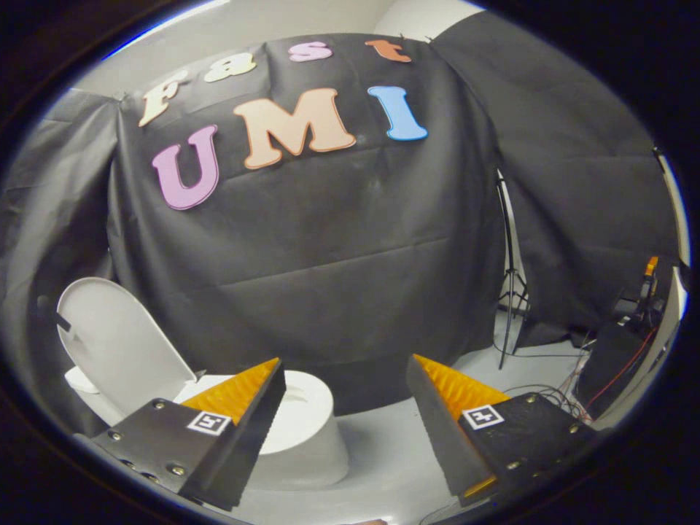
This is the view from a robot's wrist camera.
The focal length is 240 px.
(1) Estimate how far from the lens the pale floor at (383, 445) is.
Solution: 57.4 cm
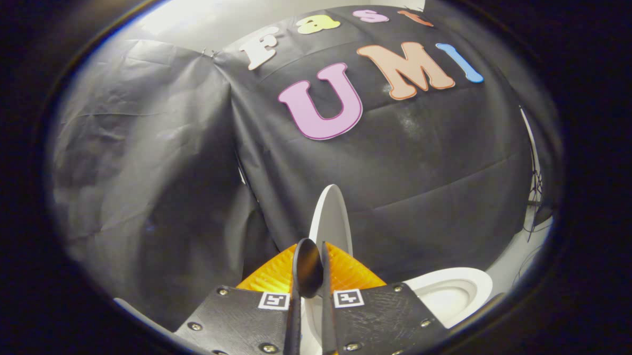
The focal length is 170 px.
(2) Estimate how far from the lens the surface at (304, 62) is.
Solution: 63.3 cm
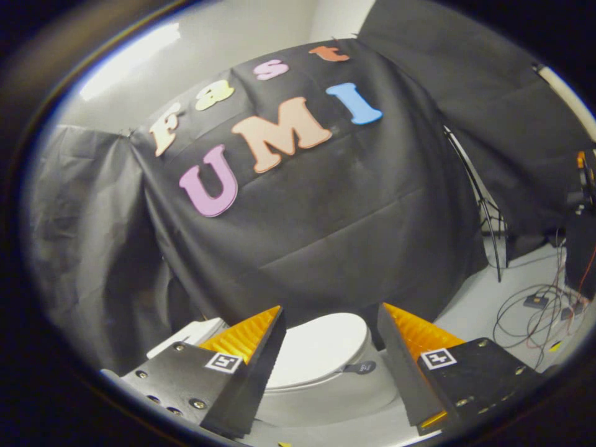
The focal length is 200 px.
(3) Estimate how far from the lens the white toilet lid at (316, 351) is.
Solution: 45.2 cm
